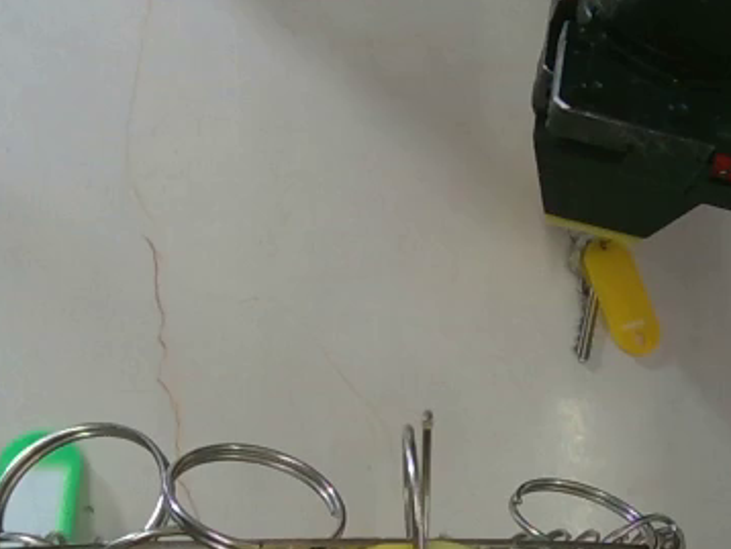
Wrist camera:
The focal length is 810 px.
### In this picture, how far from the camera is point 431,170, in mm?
About 309 millimeters.

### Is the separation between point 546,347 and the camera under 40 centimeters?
Yes.

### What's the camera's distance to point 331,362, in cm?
About 26.8 centimeters.

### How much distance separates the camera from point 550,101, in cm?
About 21.2 centimeters.

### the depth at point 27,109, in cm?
About 27.7 centimeters.

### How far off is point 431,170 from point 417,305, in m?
About 0.057 meters.

